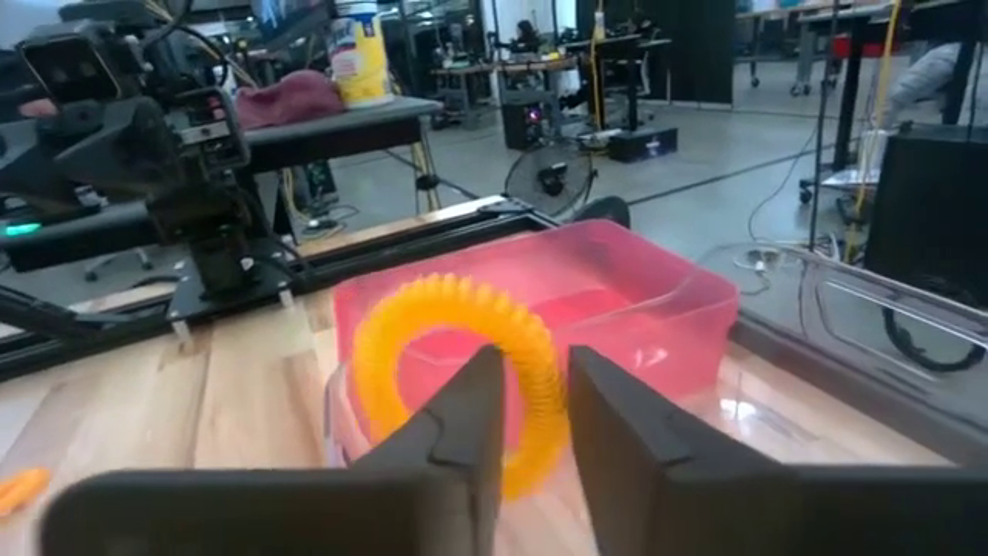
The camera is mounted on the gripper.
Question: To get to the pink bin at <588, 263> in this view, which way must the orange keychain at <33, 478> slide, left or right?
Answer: Right

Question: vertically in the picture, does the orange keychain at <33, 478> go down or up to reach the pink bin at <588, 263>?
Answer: Up

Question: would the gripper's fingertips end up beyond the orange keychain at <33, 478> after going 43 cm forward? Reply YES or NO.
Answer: YES

